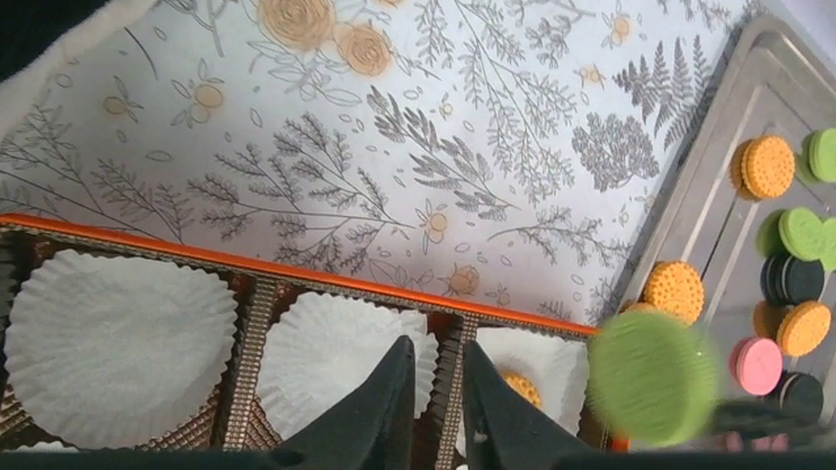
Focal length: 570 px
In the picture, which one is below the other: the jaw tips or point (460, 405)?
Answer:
point (460, 405)
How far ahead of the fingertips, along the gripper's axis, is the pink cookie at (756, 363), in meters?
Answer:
0.149
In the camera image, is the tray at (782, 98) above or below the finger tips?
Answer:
above
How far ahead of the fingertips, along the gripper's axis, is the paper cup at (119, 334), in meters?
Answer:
0.068
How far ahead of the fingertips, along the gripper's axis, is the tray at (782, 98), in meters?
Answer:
0.320
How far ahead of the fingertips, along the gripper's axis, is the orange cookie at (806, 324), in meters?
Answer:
0.174
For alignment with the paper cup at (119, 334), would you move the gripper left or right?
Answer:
left
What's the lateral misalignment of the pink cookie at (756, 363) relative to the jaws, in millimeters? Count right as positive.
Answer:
242
